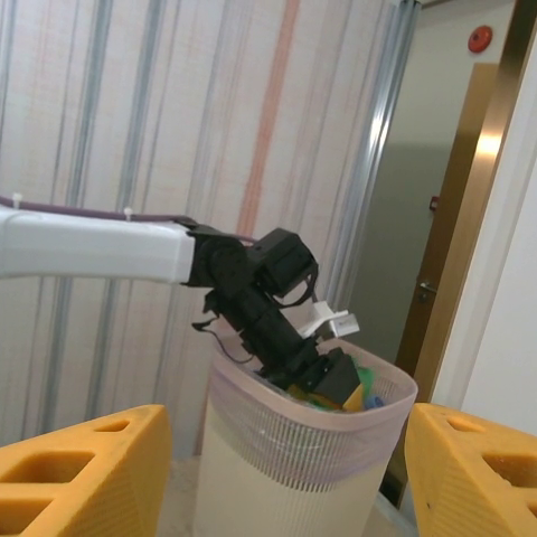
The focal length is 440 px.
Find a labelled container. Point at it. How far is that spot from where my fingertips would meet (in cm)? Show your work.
Where the fingertips would meet: pixel (289, 424), depth ≈ 9.4 cm
Labelled container: pixel (292, 469), depth ≈ 48.6 cm
Forward = object depth − fingertip depth = 48.6 − 9.4 = 39.2 cm
Right of the fingertips ≈ 0.7 cm
Down from the fingertips ≈ 19.1 cm
Distance = √(forward² + right² + down²) = √(39.2² + 0.7² + 19.1²) = 43.6 cm
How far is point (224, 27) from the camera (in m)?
0.73
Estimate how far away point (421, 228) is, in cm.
249.5
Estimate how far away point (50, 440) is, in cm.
7.4
